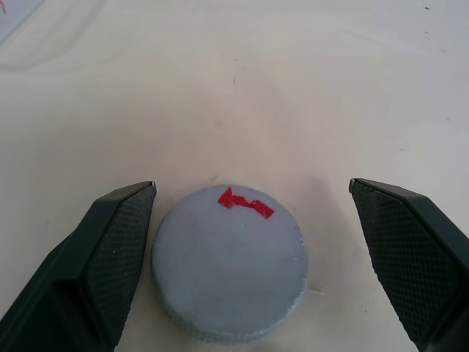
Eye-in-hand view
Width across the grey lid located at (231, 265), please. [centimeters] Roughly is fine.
~5 cm.

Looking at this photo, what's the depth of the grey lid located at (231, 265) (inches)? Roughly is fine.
~3 in.

